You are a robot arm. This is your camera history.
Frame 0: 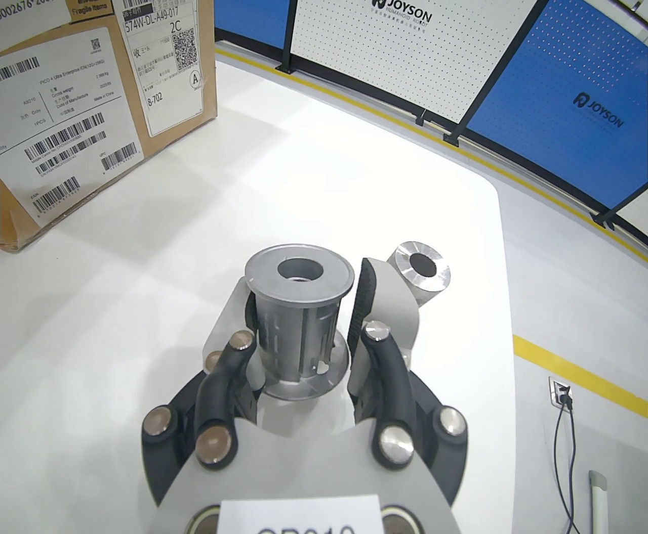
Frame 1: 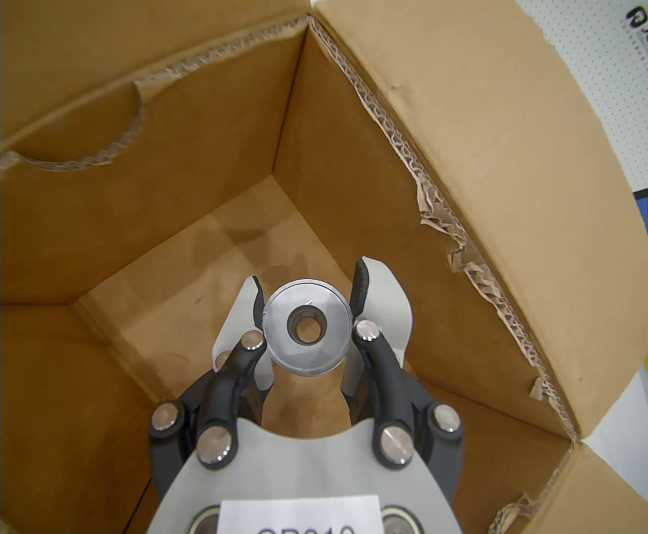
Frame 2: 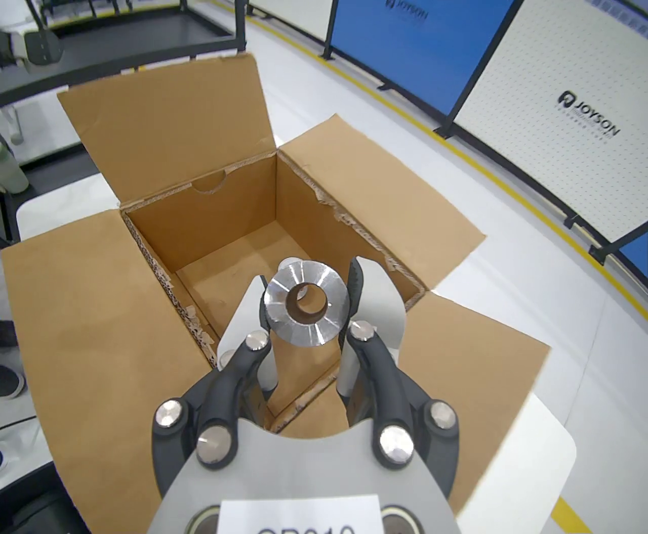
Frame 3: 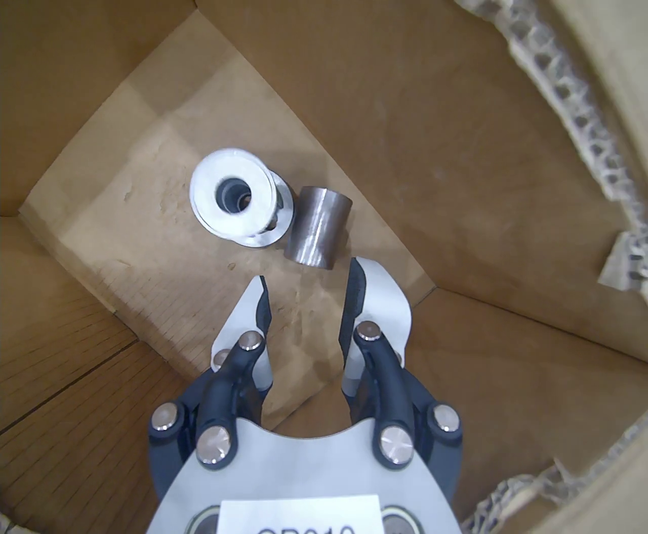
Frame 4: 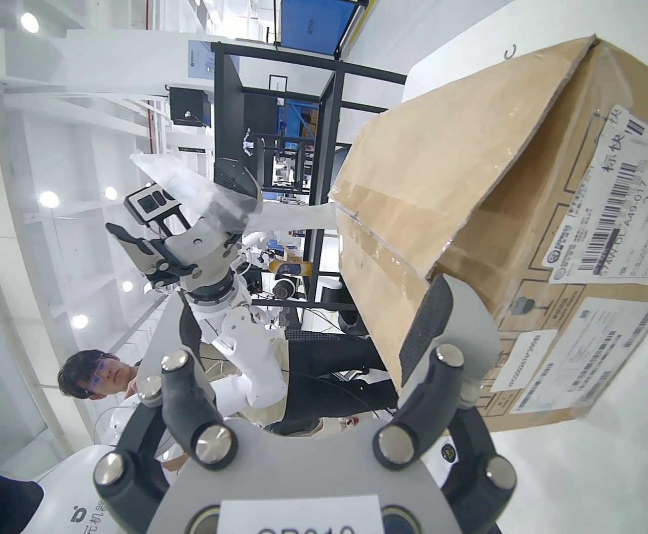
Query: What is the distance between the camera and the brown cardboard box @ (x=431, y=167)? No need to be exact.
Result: around 0.14 metres
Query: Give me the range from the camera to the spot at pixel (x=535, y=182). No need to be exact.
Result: around 0.11 metres
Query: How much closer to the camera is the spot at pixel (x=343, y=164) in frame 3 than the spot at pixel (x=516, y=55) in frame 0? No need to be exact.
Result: 1.38 metres
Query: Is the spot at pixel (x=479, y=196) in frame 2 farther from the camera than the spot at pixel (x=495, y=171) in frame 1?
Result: yes
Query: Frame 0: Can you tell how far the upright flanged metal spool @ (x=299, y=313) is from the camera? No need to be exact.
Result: around 0.09 metres
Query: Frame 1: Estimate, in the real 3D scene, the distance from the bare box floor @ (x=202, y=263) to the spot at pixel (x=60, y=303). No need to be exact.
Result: around 0.11 metres
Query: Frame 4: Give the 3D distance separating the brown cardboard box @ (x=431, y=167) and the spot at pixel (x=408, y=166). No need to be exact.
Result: around 0.03 metres
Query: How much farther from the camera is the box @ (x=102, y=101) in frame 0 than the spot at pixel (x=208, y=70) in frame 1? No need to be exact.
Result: 0.05 metres
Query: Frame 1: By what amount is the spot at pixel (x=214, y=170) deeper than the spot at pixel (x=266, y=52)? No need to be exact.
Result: around 0.06 metres
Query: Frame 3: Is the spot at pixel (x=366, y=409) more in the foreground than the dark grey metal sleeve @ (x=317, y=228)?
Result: yes
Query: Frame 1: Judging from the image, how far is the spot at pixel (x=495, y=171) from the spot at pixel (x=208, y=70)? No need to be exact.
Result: around 0.16 metres
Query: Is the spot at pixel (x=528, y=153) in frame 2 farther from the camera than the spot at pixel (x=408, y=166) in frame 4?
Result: yes
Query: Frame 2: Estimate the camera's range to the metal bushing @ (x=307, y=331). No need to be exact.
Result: around 0.10 metres
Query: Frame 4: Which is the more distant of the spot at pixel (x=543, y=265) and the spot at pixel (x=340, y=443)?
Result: the spot at pixel (x=543, y=265)
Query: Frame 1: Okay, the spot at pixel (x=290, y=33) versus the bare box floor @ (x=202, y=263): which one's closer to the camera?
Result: the spot at pixel (x=290, y=33)
